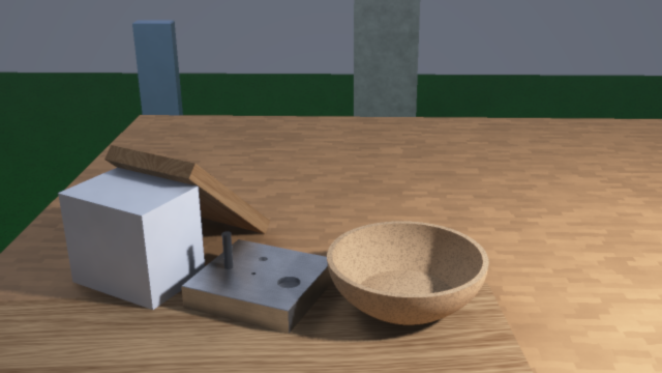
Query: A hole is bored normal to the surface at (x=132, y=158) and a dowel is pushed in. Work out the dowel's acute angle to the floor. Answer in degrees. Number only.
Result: 43
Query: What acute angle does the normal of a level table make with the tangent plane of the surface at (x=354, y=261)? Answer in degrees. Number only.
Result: 35
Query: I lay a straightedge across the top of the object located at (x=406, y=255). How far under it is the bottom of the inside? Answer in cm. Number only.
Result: 3.6
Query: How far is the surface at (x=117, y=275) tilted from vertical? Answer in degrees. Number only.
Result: 0
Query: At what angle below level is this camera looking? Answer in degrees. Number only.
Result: 23
